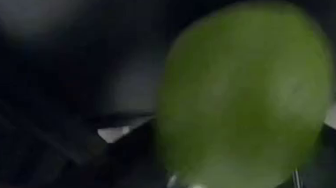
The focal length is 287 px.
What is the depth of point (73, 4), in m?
0.090
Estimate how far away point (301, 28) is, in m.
0.075
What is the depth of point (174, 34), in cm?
9.5
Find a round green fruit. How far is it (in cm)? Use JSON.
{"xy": [243, 97], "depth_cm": 7.4}
